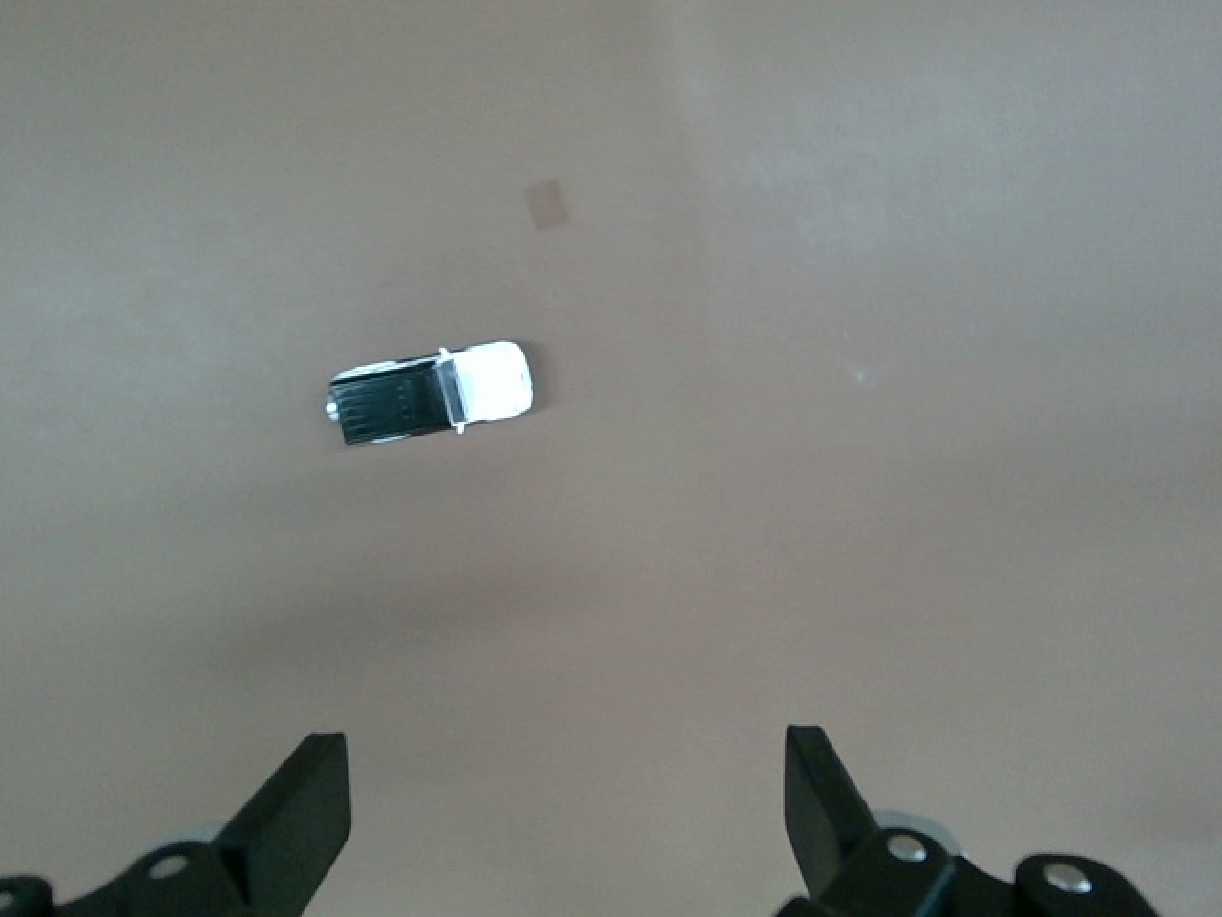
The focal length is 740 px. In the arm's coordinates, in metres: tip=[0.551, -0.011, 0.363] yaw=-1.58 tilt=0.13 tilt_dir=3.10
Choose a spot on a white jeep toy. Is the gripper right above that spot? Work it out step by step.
White jeep toy: at (430, 396)
Spot straight below the gripper: (604, 440)
Gap right in the image: about -0.111 m
Gap up in the image: about 0.038 m
Image right, in the arm's axes = (cos(yaw), sin(yaw)) = (cos(-1.58), sin(-1.58)) = (-0.009, -1.000)
Image up, in the arm's axes = (-sin(yaw), cos(yaw)) = (1.000, -0.009)
Move = gap right * image right + gap up * image up = -0.111 * (-0.009, -1.000) + 0.038 * (1.000, -0.009) = (0.039, 0.111) m
New position = tip + move = (0.551, -0.011) + (0.039, 0.111) = (0.590, 0.100) m
Distance to move = sqrt(0.039^2 + 0.111^2) = 0.118 m
Lined up (within 0.02 m)? 0.118 >= 0.02, so no
